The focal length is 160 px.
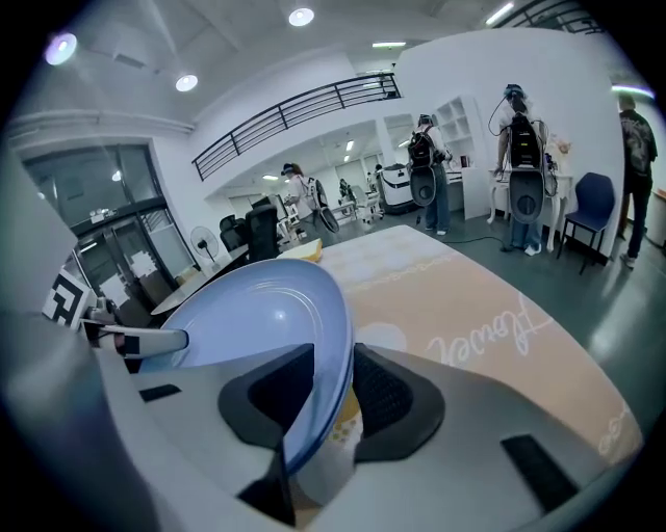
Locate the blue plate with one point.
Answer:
[251, 313]

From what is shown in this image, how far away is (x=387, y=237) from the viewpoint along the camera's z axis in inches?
15.25

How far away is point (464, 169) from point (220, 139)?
5651mm

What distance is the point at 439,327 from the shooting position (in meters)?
0.145

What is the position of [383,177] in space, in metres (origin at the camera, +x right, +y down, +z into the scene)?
(1.037, -1.931, 2.979)

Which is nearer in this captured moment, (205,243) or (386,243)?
(386,243)

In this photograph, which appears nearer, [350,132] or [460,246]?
[460,246]

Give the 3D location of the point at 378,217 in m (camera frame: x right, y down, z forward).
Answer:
(1.015, -1.172, 3.476)

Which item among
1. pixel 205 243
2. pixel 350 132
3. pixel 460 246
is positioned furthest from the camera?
pixel 350 132

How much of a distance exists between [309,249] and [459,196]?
10.448ft

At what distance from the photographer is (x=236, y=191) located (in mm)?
4838

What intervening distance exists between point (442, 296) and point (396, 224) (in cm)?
283.1

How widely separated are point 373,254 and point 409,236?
0.363 feet

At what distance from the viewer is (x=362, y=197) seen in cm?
318.5

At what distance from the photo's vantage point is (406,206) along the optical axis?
3.064 meters

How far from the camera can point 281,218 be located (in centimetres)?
266.9

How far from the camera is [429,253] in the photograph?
26.9 centimetres

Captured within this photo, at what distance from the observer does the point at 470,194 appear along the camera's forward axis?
1793mm
